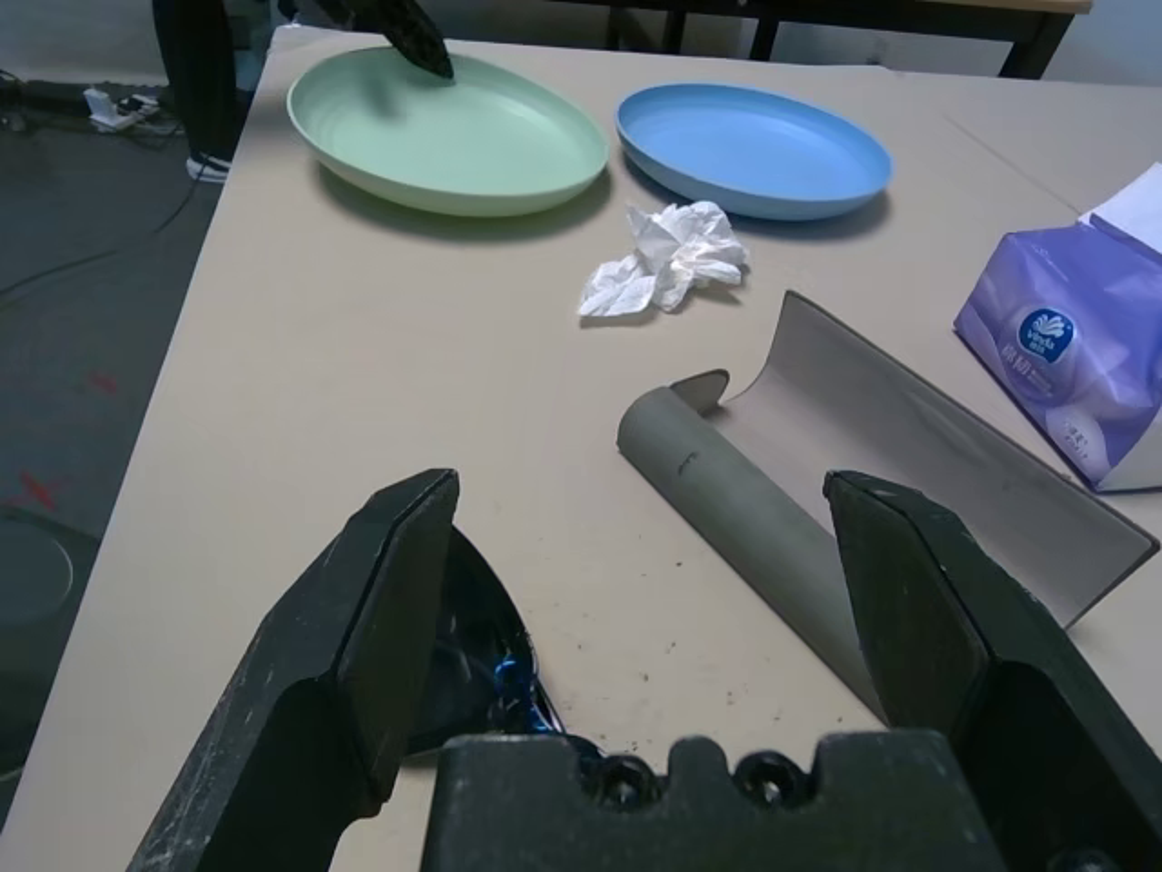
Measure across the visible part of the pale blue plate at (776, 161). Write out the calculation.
Real size: about 18.0 cm
Edge pixels: (619, 108), (875, 194)
Size in the image = sqrt((875 - 619)^2 + (194 - 108)^2) = 270 px
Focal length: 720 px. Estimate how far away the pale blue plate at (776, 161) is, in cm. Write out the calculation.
Distance from the camera = focal length * real size / size in the image = 720 * 18.0 / 270 = 48.0 cm
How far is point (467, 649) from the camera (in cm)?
19.8
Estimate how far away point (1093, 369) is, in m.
0.295
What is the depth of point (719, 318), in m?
0.360
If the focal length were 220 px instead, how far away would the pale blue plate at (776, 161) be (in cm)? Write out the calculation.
Distance from the camera = focal length * real size / size in the image = 220 * 18.0 / 270 = 14.7 cm
